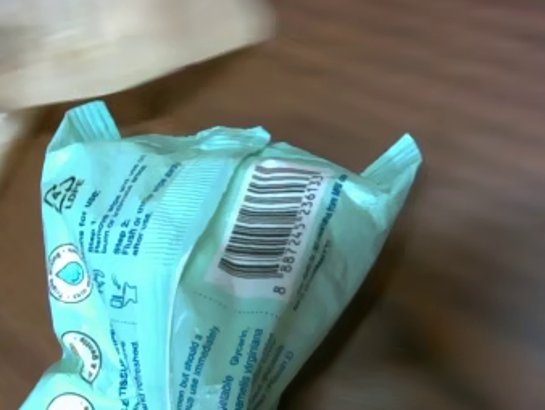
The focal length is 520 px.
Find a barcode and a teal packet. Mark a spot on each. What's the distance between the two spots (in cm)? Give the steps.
Barcode: at (273, 223), depth ≈ 9.0 cm
Teal packet: at (215, 231), depth ≈ 9.1 cm
Gap in the image plane ≈ 1.0 cm
Depth gap = 9.1 - 9.0 = 0.1 cm
Straight-line distance = √(gap in the image plane² + depth gap²) = √(1.0² + 0.1²) = 1.0 cm
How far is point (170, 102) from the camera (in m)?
0.141
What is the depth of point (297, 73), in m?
0.128
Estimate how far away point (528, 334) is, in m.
0.101
